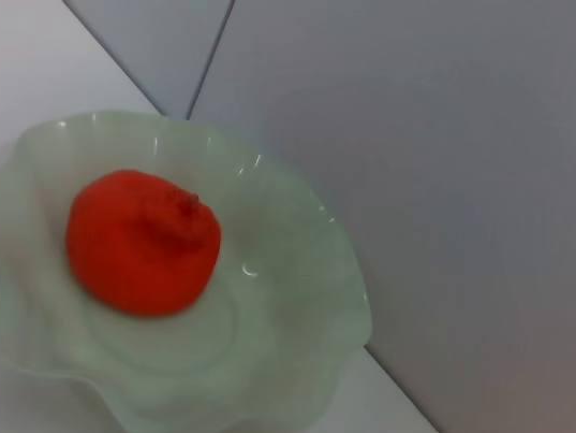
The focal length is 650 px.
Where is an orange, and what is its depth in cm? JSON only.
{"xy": [143, 255], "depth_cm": 34.3}
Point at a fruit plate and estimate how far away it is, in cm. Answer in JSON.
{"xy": [286, 321], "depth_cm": 39.8}
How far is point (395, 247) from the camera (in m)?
0.395
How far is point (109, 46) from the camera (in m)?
0.520
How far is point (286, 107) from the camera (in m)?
0.416
